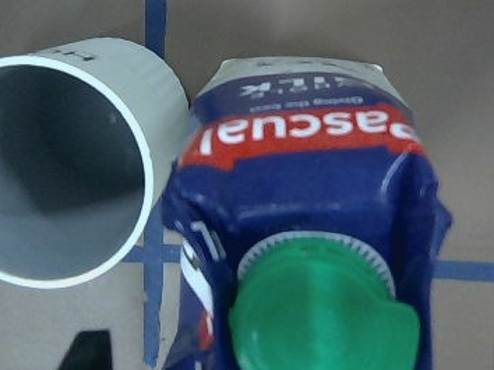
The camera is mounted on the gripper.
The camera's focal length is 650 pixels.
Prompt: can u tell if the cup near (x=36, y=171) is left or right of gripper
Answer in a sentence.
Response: To grasp the cup near (x=36, y=171), the jaws have to slide left.

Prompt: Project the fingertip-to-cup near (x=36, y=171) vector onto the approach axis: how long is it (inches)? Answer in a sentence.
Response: Projected onto the approach axis, the distance from the fingertips to the cup near (x=36, y=171) comes to 5.6 in.

